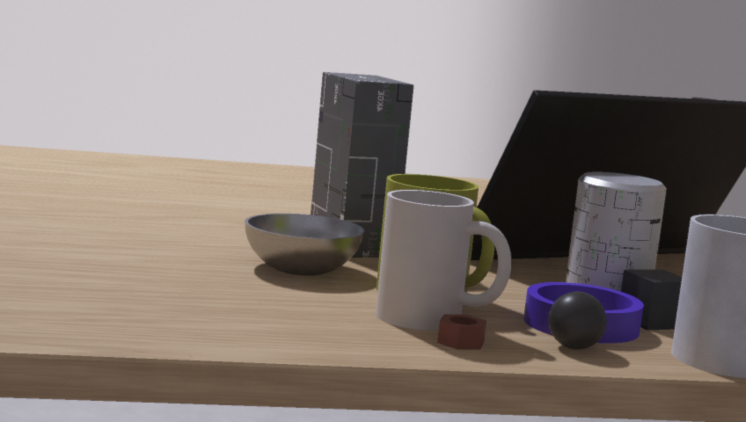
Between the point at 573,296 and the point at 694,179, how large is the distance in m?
0.395

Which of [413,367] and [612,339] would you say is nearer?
[413,367]

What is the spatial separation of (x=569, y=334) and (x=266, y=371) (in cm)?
22.9

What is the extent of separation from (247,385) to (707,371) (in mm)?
333

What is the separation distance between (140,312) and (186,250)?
8.49 inches

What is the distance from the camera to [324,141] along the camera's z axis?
1.145m

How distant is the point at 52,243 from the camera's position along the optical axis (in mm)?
1052

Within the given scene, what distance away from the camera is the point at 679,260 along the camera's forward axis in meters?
1.240

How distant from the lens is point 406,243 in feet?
2.881

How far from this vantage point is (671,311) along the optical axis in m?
0.953

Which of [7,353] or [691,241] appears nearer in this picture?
[7,353]

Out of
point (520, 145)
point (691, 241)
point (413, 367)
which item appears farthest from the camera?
point (520, 145)

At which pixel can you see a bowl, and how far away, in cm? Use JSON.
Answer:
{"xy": [301, 249], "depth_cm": 98.7}

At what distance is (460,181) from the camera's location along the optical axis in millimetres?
1007

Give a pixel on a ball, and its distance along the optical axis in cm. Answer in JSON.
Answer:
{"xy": [577, 320], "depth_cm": 85.1}

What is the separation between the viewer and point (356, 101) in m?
1.077

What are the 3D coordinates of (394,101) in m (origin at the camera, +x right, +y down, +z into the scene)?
(0.020, -0.102, 1.091)

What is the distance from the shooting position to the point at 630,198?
3.192ft

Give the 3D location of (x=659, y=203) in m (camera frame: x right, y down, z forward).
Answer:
(0.240, -0.006, 0.986)
